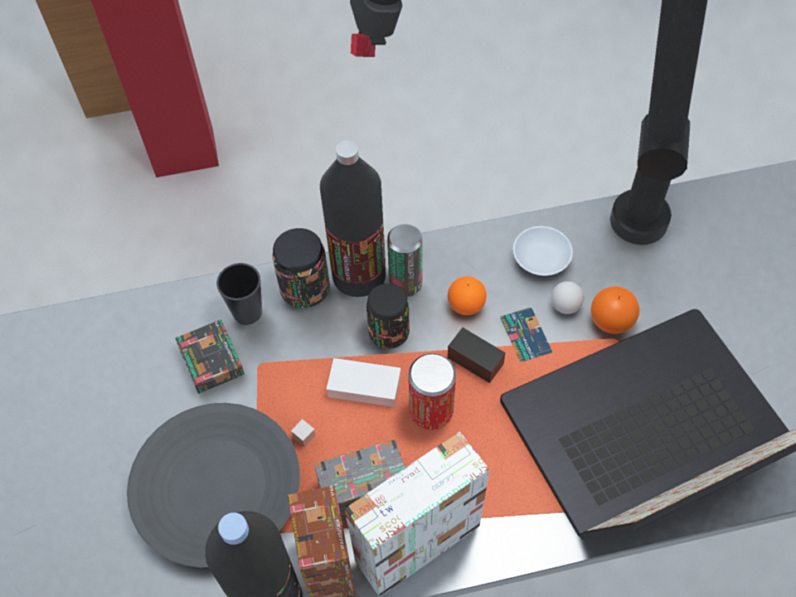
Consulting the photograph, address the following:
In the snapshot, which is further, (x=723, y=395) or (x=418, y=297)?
(x=418, y=297)

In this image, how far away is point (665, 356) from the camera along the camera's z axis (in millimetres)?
1467

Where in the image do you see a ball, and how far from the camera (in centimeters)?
(567,297), 148.6 centimeters

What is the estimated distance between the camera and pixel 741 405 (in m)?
1.423

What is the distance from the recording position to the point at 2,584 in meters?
1.319

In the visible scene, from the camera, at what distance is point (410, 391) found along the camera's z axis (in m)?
1.355

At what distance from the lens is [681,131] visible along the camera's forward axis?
1389 mm

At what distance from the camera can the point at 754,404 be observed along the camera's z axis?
1.424 m

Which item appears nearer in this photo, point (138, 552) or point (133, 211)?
point (138, 552)

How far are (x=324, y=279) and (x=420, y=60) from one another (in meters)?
1.661

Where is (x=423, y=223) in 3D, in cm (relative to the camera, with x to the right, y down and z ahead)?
(7.0, -20.7, 267.3)

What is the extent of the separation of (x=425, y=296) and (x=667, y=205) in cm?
42.7

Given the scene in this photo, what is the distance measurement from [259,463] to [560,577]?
1.022m

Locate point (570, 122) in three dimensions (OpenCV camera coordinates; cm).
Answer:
(51.0, -52.0, 285.5)

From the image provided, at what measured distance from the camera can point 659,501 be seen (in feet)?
4.094

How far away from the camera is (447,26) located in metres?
3.072

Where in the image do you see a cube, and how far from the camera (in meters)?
[361, 46], 1.389 meters

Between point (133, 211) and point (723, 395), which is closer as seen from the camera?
point (723, 395)

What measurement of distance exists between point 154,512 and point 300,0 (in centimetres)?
219.8
